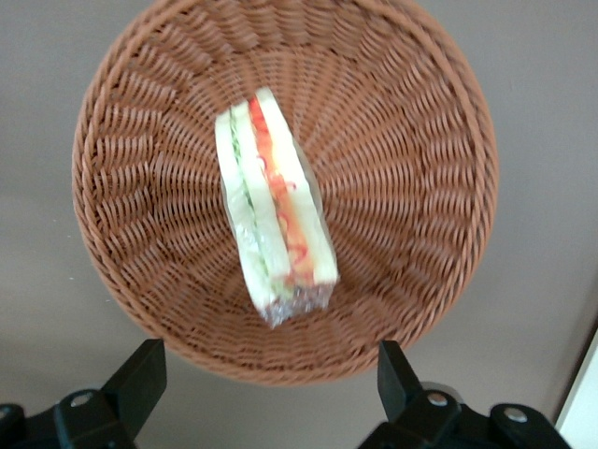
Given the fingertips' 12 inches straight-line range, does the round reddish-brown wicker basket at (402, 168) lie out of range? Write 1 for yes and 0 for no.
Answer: 0
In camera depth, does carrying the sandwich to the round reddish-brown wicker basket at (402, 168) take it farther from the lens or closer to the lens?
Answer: farther
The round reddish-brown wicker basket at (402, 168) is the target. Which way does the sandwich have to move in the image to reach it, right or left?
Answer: right
